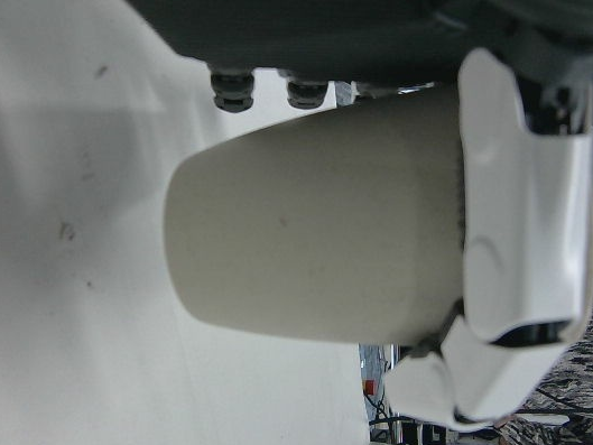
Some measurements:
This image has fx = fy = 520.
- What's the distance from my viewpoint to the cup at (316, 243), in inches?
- 4.3 inches
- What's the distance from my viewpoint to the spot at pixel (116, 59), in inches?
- 8.4 inches
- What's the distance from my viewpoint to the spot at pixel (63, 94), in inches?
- 7.3 inches
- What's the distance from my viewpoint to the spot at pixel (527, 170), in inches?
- 2.9 inches
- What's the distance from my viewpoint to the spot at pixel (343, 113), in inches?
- 4.6 inches
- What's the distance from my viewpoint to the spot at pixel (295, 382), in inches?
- 17.0 inches
